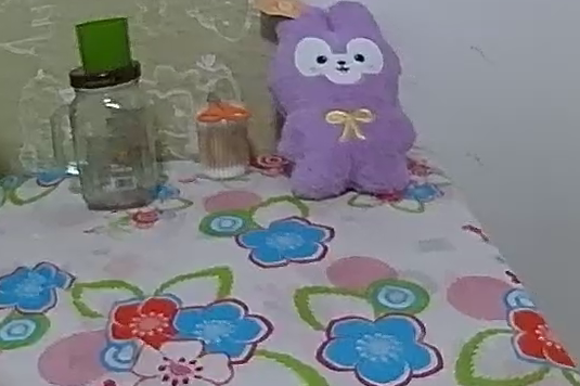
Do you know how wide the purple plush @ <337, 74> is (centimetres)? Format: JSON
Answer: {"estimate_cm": 12.3}
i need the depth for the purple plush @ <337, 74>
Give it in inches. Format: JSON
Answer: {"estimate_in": 25.6}
